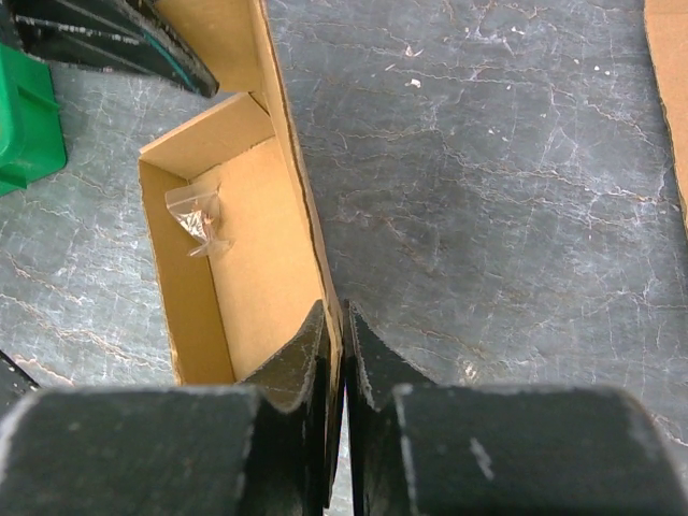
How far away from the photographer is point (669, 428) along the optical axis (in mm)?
240

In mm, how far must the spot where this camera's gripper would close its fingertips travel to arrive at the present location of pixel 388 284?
141

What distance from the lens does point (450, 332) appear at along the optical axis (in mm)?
273

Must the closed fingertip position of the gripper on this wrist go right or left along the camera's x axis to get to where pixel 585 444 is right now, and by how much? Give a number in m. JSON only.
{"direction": "right", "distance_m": 0.020}

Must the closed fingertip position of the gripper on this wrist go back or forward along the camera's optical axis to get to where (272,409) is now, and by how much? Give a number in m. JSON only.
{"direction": "back", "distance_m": 0.112}

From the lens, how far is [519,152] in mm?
277

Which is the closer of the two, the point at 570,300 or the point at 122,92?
the point at 570,300

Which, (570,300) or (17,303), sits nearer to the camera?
(570,300)

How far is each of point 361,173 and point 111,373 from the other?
9.71 inches

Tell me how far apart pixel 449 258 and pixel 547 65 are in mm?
147

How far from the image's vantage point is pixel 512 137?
0.28 meters

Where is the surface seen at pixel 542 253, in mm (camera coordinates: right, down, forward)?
(128, -3, 267)

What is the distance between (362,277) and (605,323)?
153 millimetres

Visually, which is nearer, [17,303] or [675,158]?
[675,158]

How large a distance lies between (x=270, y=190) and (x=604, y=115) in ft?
0.75

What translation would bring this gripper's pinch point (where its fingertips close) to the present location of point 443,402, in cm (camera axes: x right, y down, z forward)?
(1.0, -0.7, -11.6)

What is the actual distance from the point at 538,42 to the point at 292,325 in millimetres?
256

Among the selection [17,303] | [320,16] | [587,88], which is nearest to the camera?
[587,88]

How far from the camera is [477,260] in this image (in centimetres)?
27.5

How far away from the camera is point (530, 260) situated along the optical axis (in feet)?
0.88

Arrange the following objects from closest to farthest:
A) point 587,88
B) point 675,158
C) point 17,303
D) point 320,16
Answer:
point 675,158
point 587,88
point 320,16
point 17,303

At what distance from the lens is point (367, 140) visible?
30.2 cm

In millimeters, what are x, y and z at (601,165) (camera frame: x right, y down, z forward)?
(165, -60, 265)

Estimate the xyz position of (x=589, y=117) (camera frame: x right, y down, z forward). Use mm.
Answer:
(161, -92, 270)

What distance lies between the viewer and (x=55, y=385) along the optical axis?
0.34m

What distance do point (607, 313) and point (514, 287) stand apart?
0.06 m

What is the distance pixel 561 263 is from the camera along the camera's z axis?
0.26 m
